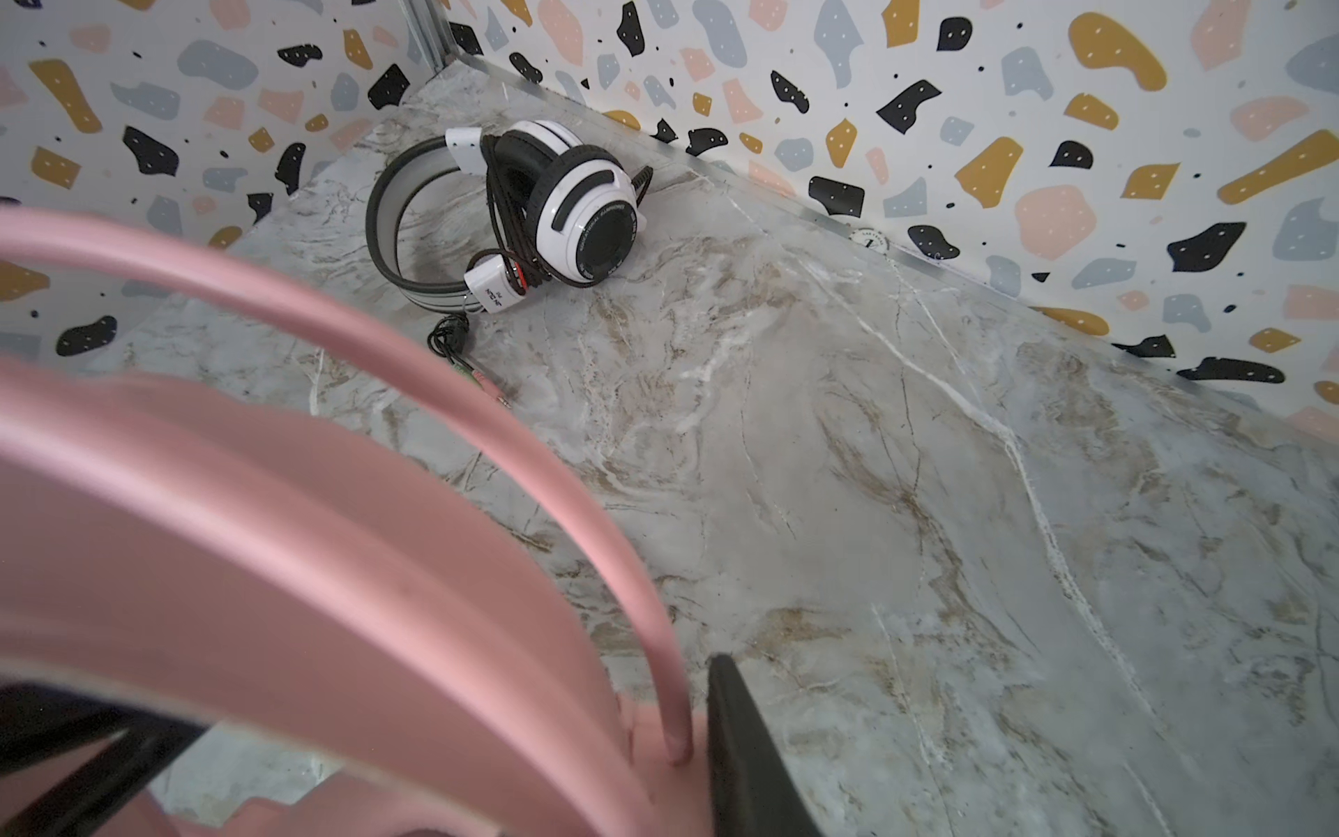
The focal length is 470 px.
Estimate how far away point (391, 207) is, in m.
0.419
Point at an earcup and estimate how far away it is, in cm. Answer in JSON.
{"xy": [579, 155], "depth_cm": 35.4}
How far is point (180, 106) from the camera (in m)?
0.440
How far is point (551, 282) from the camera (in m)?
0.435
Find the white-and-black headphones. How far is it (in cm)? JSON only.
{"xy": [565, 199], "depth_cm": 34.8}
